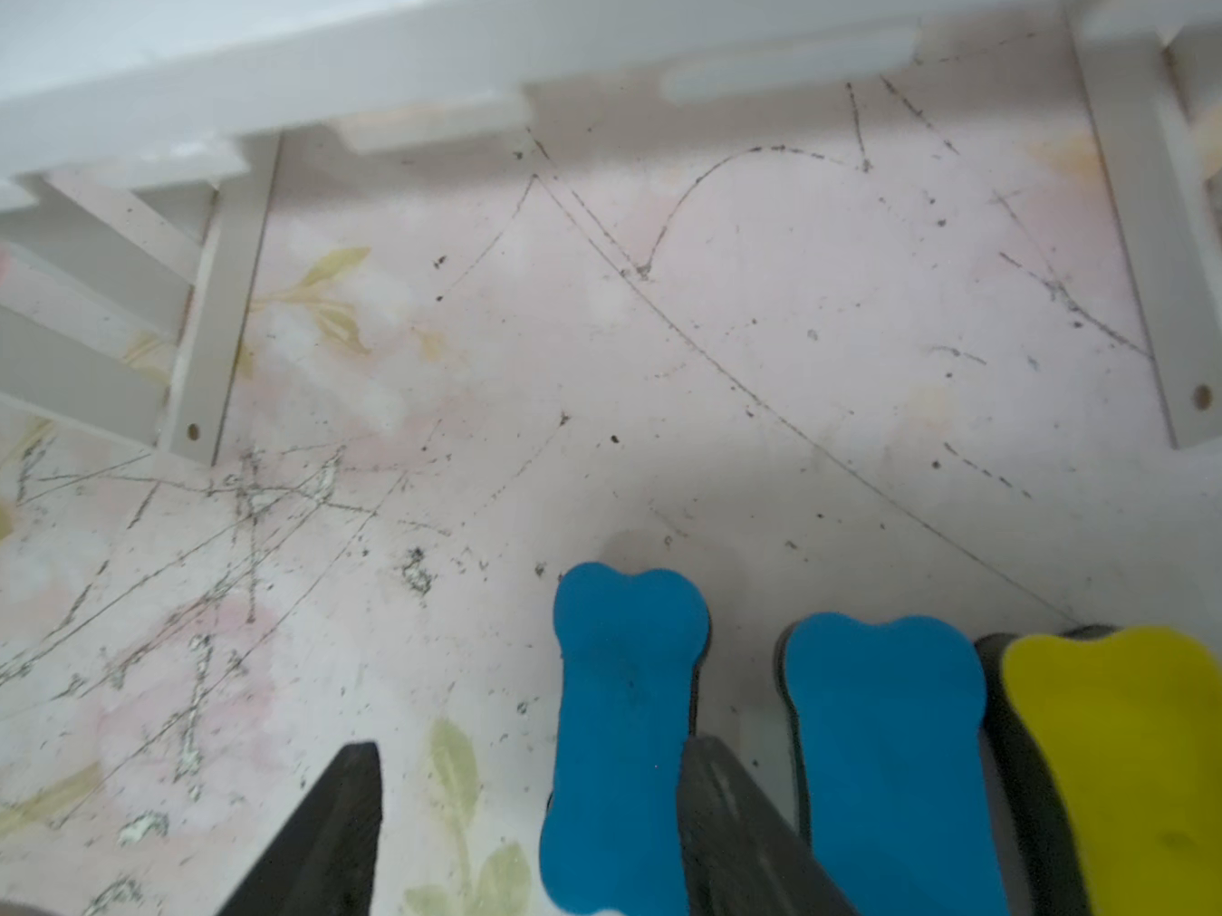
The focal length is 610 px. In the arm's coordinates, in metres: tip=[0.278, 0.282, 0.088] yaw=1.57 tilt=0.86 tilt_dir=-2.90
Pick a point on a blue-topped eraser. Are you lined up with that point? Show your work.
Blue-topped eraser: at (623, 739)
Going straight down, the gripper lands at: (585, 742)
Offset right in the picture ≈ 0.009 m
Offset up in the picture ≈ 0.001 m
Picture right, in the arm's axes = (cos(yaw), sin(yaw)) = (cos(1.57), sin(1.57)) = (0.001, 1.000)
Picture up, in the arm's axes = (-sin(yaw), cos(yaw)) = (-1.000, 0.001)
Move = offset right × picture right + offset up × picture up = 0.009 × (0.001, 1.000) + 0.001 × (-1.000, 0.001) = (-0.001, 0.009) m
New position = tip + move = (0.278, 0.282) + (-0.001, 0.009) = (0.277, 0.291) m
Distance to move = √((-0.001)² + 0.009²) = 0.009 m
Lined up (within 0.02 m)? 0.009 < 0.02, so yes
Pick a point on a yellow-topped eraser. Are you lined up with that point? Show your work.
Yellow-topped eraser: at (1140, 788)
Going straight down, the gripper lands at: (585, 742)
Offset right in the picture ≈ 0.106 m
Offset up in the picture ≈ -0.004 m
Picture right, in the arm's axes = (cos(yaw), sin(yaw)) = (cos(1.57), sin(1.57)) = (0.001, 1.000)
Picture up, in the arm's axes = (-sin(yaw), cos(yaw)) = (-1.000, 0.001)
Move = offset right × picture right + offset up × picture up = 0.106 × (0.001, 1.000) + (-0.004) × (-1.000, 0.001) = (0.004, 0.106) m
New position = tip + move = (0.278, 0.282) + (0.004, 0.106) = (0.282, 0.388) m
Distance to move = √(0.004² + 0.106²) = 0.106 m
Lined up (within 0.02 m)? 0.106 ≥ 0.02, so no
